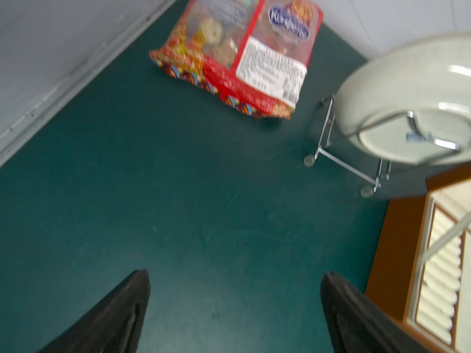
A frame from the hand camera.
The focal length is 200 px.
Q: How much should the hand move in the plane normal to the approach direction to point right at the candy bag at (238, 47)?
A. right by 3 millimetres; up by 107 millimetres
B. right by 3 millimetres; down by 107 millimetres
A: A
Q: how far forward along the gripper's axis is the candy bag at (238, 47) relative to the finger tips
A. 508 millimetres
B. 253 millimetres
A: B
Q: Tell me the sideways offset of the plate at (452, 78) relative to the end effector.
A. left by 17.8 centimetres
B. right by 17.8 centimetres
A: B
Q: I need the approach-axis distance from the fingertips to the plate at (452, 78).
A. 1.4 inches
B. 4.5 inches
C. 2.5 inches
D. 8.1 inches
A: B
